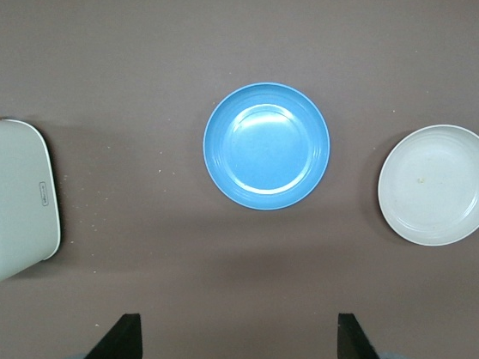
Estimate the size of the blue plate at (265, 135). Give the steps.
True size ≈ 20.0 cm
Opposite edges: (266, 82), (266, 209)
Size in pixels = 209 - 82 = 127 px
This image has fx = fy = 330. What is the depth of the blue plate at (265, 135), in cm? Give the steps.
Distance from the camera = focal length * true size / size in pixels = 330 * 20.0 / 127 = 52.0 cm
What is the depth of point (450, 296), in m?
0.591
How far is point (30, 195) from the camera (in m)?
0.484
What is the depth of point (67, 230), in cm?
56.7
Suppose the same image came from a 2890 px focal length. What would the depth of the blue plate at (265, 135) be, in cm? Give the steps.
Distance from the camera = focal length * true size / size in pixels = 2890 * 20.0 / 127 = 455.1 cm
